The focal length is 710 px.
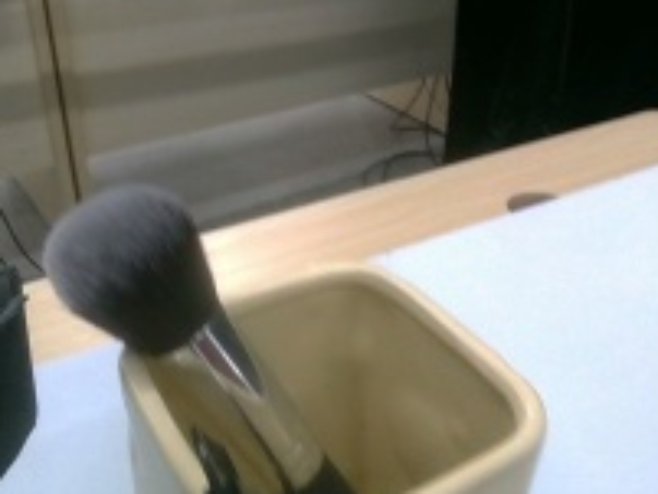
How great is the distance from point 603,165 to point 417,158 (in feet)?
4.950

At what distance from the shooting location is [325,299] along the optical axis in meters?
0.207

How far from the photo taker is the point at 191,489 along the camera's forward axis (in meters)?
0.138

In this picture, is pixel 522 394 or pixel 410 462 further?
pixel 410 462

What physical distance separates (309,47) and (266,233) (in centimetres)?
127.4

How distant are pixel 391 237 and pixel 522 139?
1.179 metres

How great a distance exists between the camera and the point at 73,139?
4.565 feet

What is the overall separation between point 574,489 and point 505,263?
15.7 cm

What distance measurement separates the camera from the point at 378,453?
234 mm

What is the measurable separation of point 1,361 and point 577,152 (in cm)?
56.5

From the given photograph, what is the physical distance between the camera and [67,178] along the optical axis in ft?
4.646

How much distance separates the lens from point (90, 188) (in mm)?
1473

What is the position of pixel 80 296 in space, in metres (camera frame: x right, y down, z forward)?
(-0.053, 0.010, 0.149)

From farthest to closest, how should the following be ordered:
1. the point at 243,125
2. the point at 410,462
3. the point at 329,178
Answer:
the point at 329,178, the point at 243,125, the point at 410,462

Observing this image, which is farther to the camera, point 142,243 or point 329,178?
point 329,178

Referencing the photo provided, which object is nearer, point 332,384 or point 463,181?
point 332,384

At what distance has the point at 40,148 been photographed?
1.356 metres

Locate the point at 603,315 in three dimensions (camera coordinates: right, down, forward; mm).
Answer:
(140, 35, 371)

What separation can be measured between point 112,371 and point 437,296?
169 mm

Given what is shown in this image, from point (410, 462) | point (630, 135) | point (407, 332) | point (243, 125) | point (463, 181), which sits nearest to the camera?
point (407, 332)

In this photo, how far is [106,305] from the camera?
149 mm

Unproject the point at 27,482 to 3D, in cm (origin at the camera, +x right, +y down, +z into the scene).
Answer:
(-11.5, 9.0, 26.4)

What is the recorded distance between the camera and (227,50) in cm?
152.2
